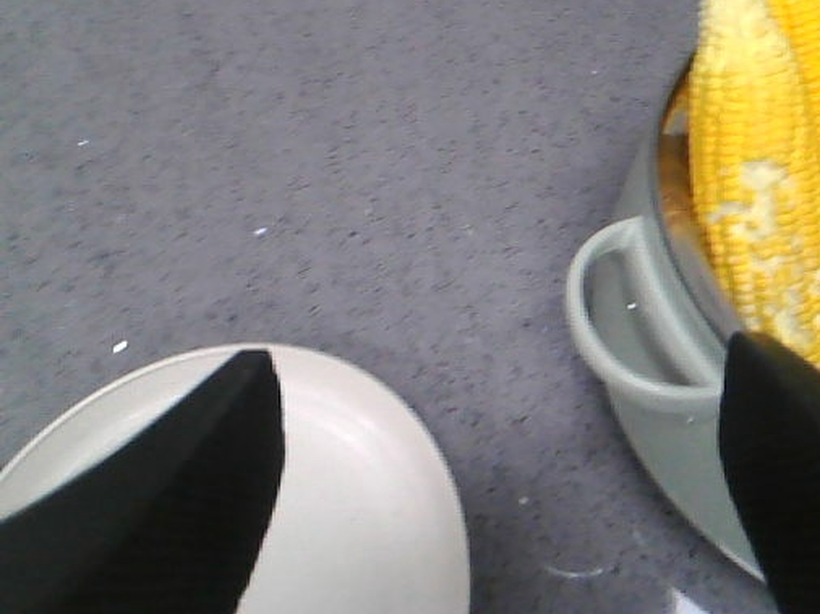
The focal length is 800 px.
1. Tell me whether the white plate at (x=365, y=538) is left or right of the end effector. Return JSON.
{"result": "left"}
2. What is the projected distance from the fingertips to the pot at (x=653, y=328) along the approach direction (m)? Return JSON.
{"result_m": 0.143}
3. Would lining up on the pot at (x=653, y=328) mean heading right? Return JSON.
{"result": true}
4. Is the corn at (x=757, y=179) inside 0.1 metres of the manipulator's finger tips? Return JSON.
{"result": false}
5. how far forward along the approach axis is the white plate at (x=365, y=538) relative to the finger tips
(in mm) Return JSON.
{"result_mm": 156}
